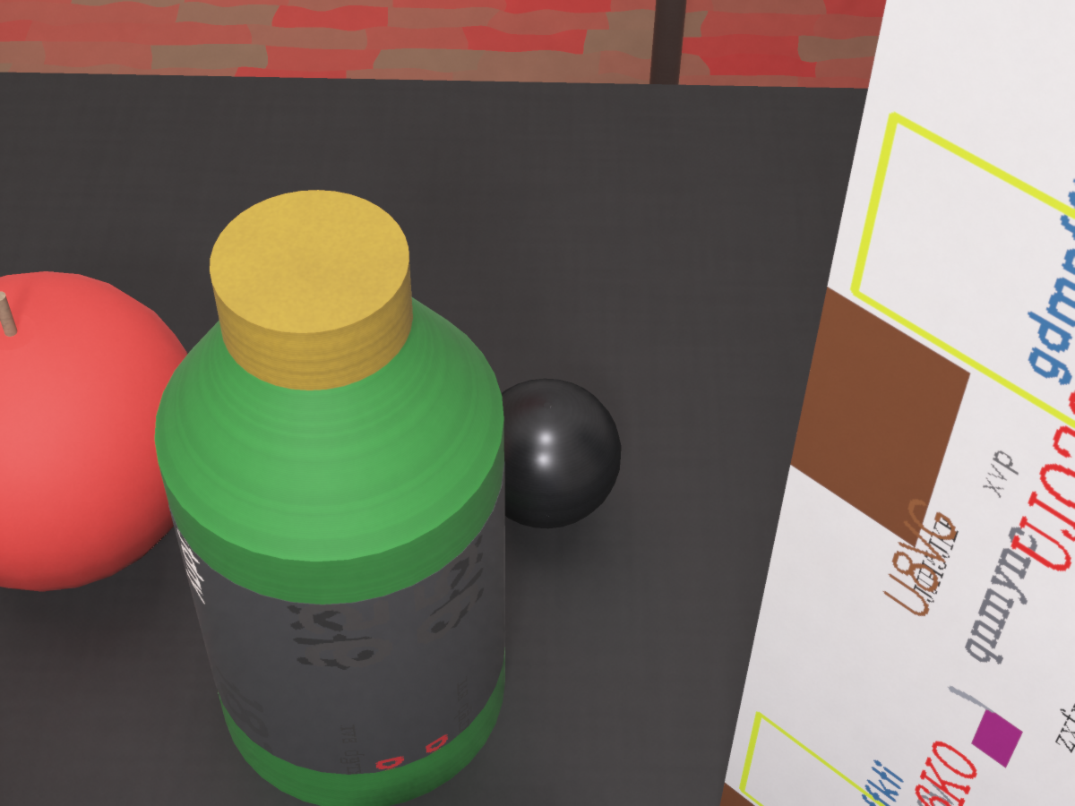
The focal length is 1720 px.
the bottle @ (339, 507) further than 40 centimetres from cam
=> no
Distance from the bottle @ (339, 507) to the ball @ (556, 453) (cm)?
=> 9.6 centimetres
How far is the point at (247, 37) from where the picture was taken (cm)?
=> 173.7 centimetres
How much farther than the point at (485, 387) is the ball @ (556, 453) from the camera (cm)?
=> 6.9 centimetres
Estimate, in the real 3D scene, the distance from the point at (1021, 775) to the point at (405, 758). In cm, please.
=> 12.2 centimetres
